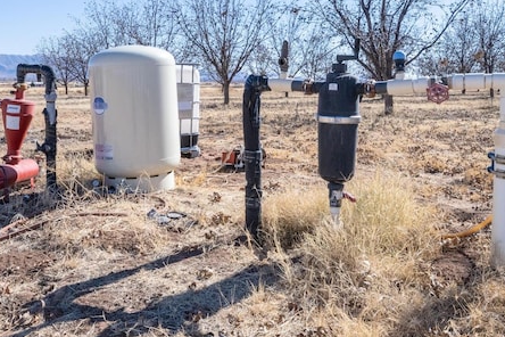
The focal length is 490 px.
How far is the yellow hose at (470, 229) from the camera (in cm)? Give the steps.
Opposite edges: (442, 239), (492, 217)
Real span: about 39.3 cm
Apparent span = sqrt((492 - 442)^2 + (239 - 217)^2) = 55 px
Depth = focal length * real span / apparent span = 490 * 39.3 / 55 = 350.1 cm
